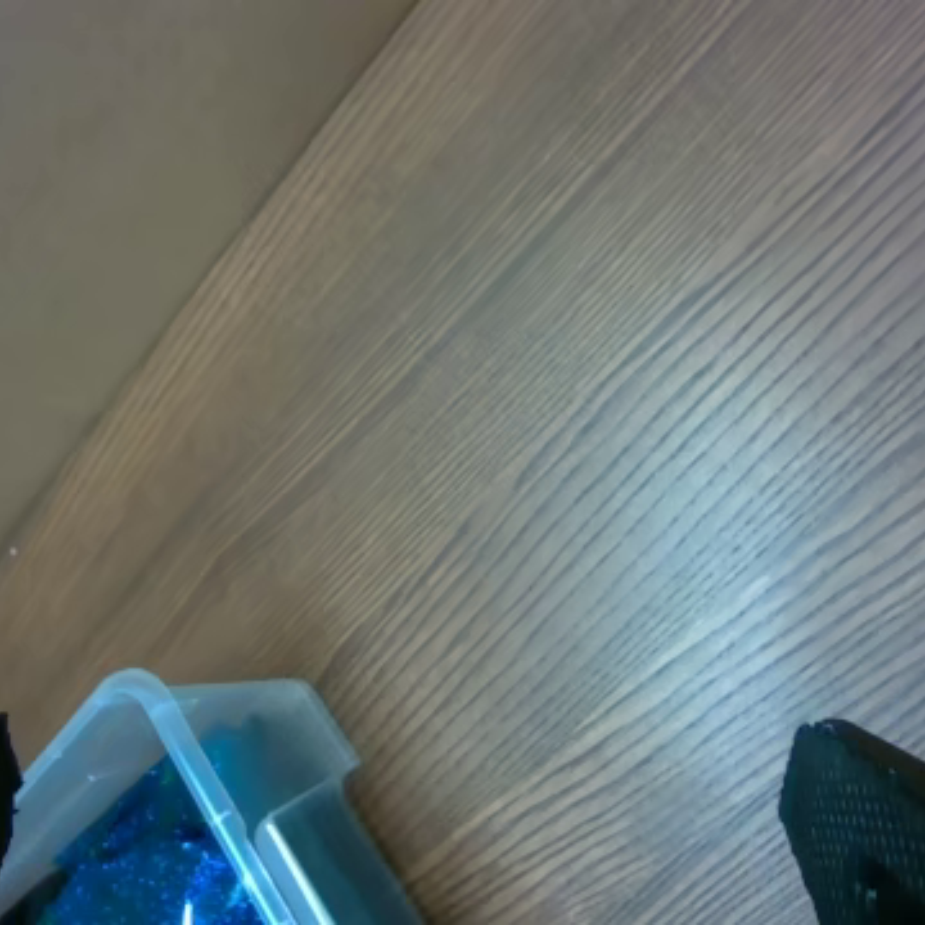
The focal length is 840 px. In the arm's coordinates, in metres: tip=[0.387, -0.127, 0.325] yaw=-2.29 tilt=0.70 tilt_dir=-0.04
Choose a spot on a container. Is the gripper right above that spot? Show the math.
Container: pixel (317, 877)
Spot straight below the gripper: (738, 596)
Gap right in the picture: about -0.180 m
Gap up in the picture: about -0.132 m
Picture right, in the arm's axes = (cos(yaw), sin(yaw)) = (cos(-2.29), sin(-2.29)) = (-0.659, -0.752)
Picture up, in the arm's axes = (-sin(yaw), cos(yaw)) = (0.752, -0.659)
Move = gap right * picture right + gap up * picture up = -0.180 * (-0.659, -0.752) + (-0.132) * (0.752, -0.659) = (0.019, 0.222) m
New position = tip + move = (0.387, -0.127) + (0.019, 0.222) = (0.406, 0.095) m
Distance to move = sqrt(0.019^2 + 0.222^2) = 0.223 m
Lined up (within 0.02 m)? 0.223 >= 0.02, so no
